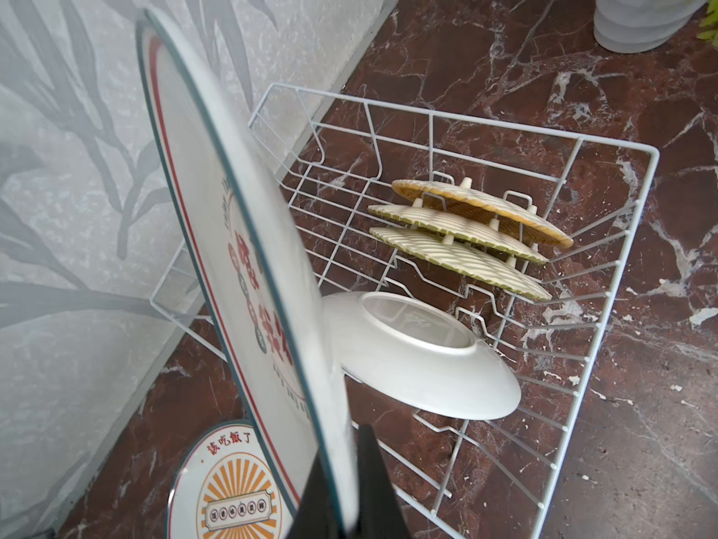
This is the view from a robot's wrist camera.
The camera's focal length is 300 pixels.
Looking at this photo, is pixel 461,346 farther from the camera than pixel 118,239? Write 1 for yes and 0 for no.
0
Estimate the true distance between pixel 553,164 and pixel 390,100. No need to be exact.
27cm
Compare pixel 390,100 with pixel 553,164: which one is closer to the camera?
pixel 553,164
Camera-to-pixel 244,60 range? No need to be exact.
44cm
